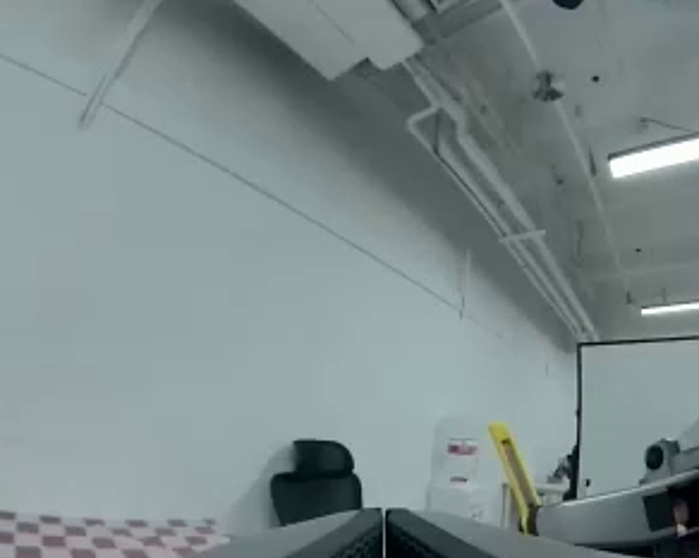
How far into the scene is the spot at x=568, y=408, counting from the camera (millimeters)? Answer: 4650 millimeters
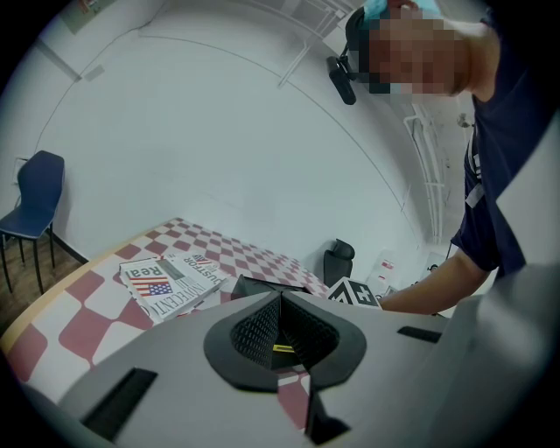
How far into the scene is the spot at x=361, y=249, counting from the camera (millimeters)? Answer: 1541 millimeters
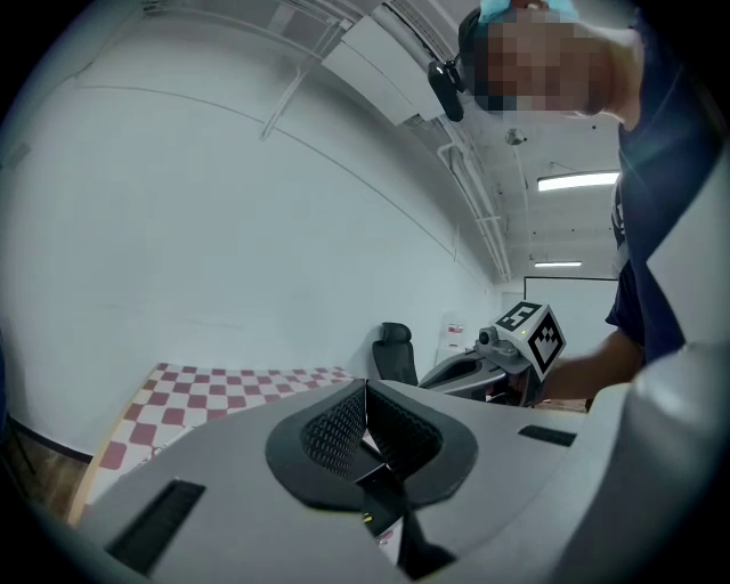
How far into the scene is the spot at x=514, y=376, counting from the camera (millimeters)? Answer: 140 millimeters
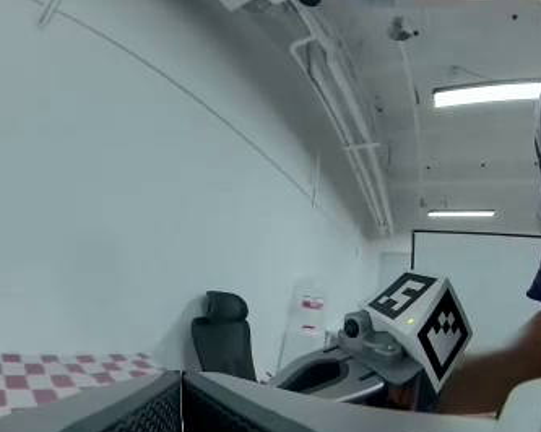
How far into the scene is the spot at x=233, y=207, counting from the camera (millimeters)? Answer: 1531 millimeters
